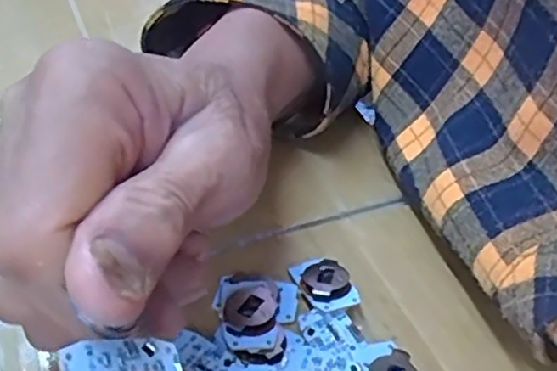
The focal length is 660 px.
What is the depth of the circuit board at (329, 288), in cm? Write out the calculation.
Edges: (311, 259), (337, 311)
Physical span ≈ 2.1 cm
Span in pixels = √((337 − 311)² + (311 − 259)²) = 58 px
Depth = focal length × physical span / span in pixels = 660 × 2.1 / 58 = 23.9 cm
